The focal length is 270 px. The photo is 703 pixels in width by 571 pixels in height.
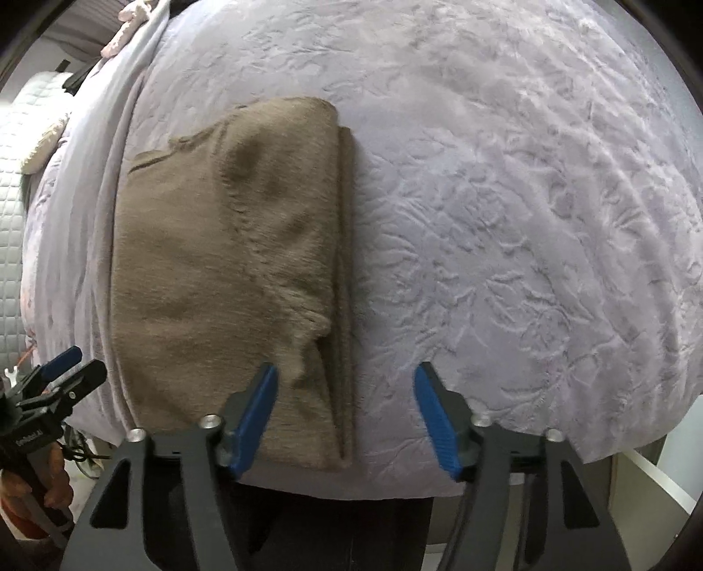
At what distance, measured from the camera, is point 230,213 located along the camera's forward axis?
163mm

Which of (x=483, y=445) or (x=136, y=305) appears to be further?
(x=136, y=305)

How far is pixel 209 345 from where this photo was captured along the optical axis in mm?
165

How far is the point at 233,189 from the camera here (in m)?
0.161

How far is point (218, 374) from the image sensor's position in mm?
163

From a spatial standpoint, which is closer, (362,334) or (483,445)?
(483,445)

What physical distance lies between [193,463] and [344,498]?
17.1cm

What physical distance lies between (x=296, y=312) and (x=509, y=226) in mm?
146

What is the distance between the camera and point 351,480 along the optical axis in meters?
0.174

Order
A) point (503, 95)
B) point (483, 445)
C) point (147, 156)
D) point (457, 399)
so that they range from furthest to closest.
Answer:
point (147, 156) → point (503, 95) → point (457, 399) → point (483, 445)

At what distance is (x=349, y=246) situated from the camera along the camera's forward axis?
172 millimetres

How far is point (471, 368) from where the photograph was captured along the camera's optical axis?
0.509 ft

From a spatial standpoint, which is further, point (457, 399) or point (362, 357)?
point (362, 357)

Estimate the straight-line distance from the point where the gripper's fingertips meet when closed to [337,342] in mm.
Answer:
35

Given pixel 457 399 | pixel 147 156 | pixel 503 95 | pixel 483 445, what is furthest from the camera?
pixel 147 156

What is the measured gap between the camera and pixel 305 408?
150mm

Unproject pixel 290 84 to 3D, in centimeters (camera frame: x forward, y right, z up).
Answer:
(19.7, -5.4, 20.8)

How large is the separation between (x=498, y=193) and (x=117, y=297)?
0.306 meters

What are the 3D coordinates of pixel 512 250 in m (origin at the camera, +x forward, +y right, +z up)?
(0.150, 0.107, 0.031)

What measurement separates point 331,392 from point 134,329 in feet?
0.536

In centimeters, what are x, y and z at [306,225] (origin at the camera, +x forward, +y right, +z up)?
(15.0, -2.3, 4.2)

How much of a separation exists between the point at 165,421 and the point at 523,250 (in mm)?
295

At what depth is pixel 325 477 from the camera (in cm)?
17.8

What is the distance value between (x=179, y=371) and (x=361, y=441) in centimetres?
14.1

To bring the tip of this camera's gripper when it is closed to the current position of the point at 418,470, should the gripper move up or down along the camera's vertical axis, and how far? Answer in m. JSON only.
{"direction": "down", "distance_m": 0.088}

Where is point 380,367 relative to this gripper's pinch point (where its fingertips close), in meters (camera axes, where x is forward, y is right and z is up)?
(0.040, 0.021, -0.008)

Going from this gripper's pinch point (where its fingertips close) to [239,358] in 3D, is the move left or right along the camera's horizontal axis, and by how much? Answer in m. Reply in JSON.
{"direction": "left", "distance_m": 0.071}
